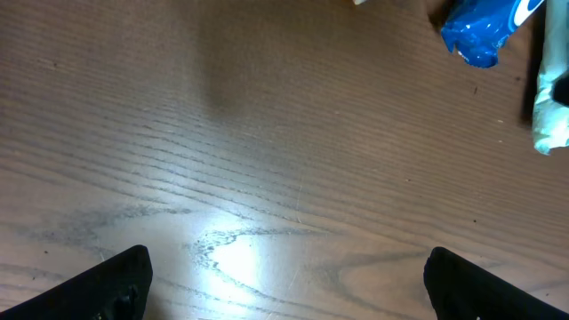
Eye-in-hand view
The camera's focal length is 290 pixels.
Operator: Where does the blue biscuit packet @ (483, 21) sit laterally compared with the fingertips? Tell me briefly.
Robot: 12.7 centimetres right or so.
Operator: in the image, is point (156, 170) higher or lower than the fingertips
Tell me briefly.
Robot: In the image, point (156, 170) appears higher than the fingertips.
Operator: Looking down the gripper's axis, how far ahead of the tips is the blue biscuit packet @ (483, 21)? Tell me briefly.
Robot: Roughly 13.3 centimetres ahead of the tips.
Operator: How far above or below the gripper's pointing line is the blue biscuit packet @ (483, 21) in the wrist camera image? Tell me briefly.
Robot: Moving 7.2 centimetres up aligns it.
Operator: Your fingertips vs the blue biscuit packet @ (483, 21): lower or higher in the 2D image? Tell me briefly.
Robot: The fingertips are lower in the 2D image.
